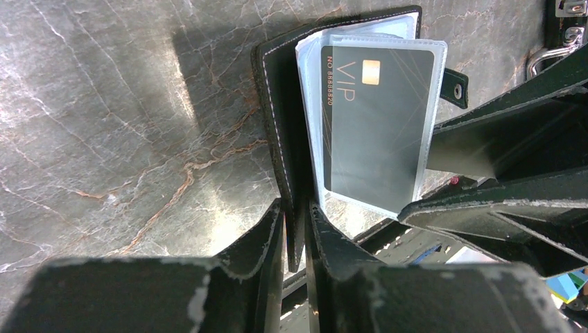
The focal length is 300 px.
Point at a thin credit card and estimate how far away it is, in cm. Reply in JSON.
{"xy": [376, 79], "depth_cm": 13.3}
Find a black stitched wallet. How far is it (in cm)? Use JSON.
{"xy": [274, 55], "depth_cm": 12.8}
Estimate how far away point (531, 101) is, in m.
0.131
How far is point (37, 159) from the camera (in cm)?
10.6
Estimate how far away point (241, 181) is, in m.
0.162
